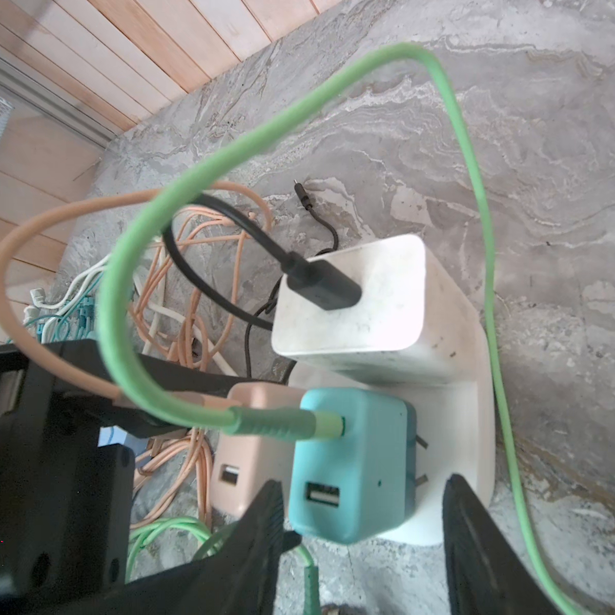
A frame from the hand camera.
Q1. To blur out the white adapter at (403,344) for privacy, which half of the image can stay sharp, left or right?
A. left
B. right
A1. A. left

Q2. If you crop this photo a little at a time from the top edge, which of the white adapter or the teal charger gets cut off first?
A. the teal charger
B. the white adapter
A2. B. the white adapter

